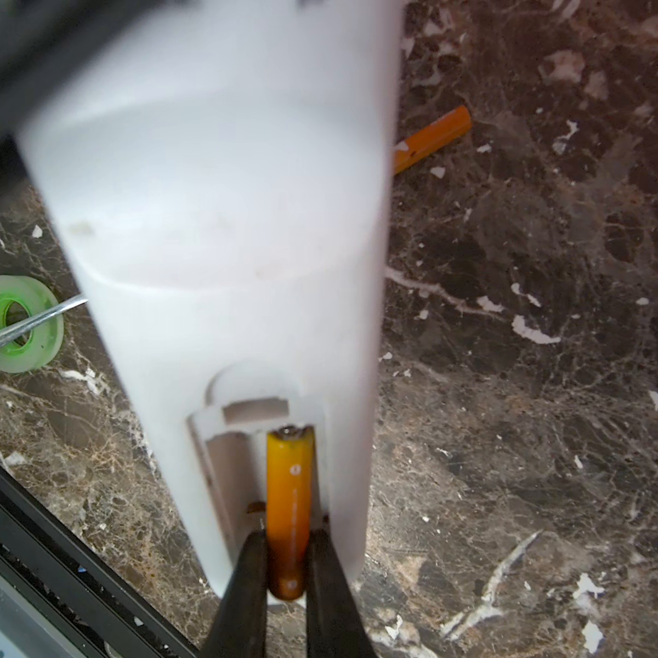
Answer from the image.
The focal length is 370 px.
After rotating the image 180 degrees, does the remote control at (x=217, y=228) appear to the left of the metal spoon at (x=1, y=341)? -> yes
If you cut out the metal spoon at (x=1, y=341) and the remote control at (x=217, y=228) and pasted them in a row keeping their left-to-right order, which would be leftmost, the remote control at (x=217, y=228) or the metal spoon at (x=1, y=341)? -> the metal spoon
